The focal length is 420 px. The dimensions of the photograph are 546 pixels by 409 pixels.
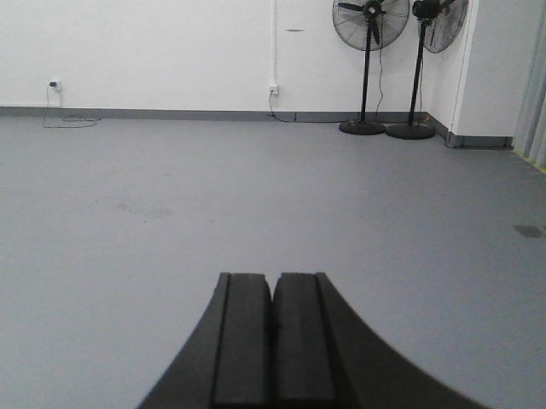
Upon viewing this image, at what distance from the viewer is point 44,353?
1.321 m

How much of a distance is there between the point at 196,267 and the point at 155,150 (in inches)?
61.27

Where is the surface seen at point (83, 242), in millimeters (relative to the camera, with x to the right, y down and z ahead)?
(-851, 234, 1912)

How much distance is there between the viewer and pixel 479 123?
9.672 ft

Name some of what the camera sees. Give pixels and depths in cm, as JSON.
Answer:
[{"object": "white corner column", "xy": [490, 60], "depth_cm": 277.7}]

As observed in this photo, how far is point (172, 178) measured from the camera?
8.473 ft

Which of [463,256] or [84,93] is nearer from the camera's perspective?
[463,256]

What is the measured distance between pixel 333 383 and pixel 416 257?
5.937 ft

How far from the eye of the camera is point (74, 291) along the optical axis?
1593mm

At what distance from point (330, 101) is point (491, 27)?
4.353 feet

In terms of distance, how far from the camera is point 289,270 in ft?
5.353

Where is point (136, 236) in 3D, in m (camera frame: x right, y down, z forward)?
(-0.630, 0.213, 1.957)

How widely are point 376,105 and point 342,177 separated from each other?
129.0 centimetres

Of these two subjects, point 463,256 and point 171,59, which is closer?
point 463,256

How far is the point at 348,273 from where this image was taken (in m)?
1.690

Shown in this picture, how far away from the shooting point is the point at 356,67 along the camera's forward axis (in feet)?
11.554

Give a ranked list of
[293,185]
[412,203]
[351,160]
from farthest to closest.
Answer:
[351,160]
[293,185]
[412,203]

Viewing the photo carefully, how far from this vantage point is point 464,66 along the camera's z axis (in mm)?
2858
